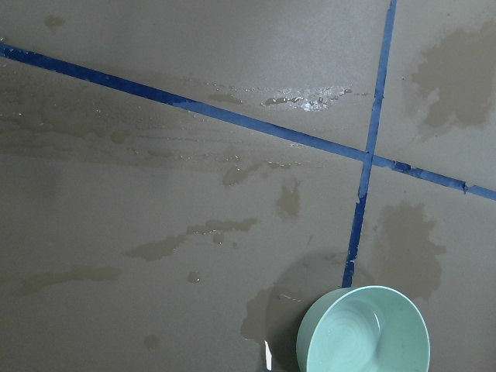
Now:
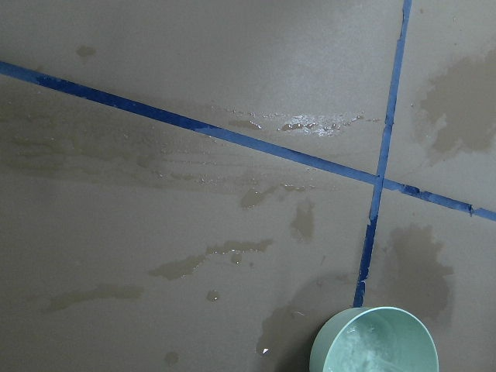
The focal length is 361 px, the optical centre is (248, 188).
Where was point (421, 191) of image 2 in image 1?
[413, 168]
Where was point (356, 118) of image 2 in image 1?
[343, 92]
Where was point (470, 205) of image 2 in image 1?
[463, 182]
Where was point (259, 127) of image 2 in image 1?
[241, 101]
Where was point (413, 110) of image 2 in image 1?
[404, 83]
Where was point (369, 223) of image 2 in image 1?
[358, 201]
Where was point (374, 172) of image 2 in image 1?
[363, 148]
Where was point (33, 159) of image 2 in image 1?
[0, 135]
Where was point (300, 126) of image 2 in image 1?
[285, 101]
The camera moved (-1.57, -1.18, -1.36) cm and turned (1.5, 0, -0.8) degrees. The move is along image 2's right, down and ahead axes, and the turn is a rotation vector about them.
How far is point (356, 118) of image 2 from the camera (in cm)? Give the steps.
Same point in image 1: (343, 92)
Lens distortion: small
Corrected for the turn = (343, 92) rotated by (-1.5, 0, 0.8) degrees = (344, 103)
Parallax in y = 103 - 118 = -15 px
Pixels from centre = 103 - 188 = -85 px
Depth = (focal length × move down - pixels from centre × move ahead) / parallax = (361 × (-1.18) - (-85) × (-1.36)) / (-15) = (-425.98 - 115.6) / (-15) = -541.58 / (-15) = 36.1 cm
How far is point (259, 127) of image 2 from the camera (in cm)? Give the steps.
Same point in image 1: (241, 101)
Lens distortion: small
Corrected for the turn = (241, 101) rotated by (-1.5, 0, 0.8) degrees = (242, 111)
Parallax in x = 242 - 259 = -17 px
Pixels from centre = 242 - 248 = -6 px
Depth = (focal length × move right - pixels from centre × move ahead) / parallax = (361 × (-1.57) - (-6) × (-1.36)) / (-17) = (-566.77 - 8.16) / (-17) = -574.93 / (-17) = 33.8 cm
